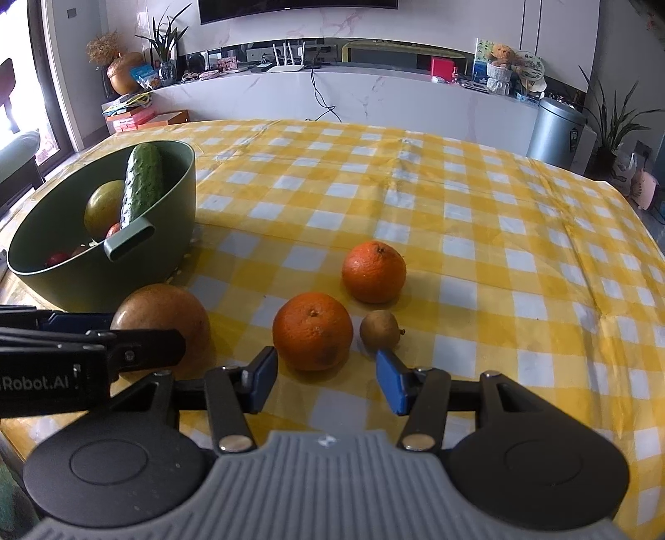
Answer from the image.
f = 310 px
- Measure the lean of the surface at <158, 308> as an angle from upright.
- approx. 67°
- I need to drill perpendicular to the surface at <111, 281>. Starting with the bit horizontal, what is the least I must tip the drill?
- approx. 15°
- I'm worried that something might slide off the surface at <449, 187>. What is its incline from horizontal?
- approx. 0°
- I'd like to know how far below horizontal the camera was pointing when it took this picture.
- approx. 45°
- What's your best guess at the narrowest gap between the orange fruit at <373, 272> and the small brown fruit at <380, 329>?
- approx. 1.8 cm
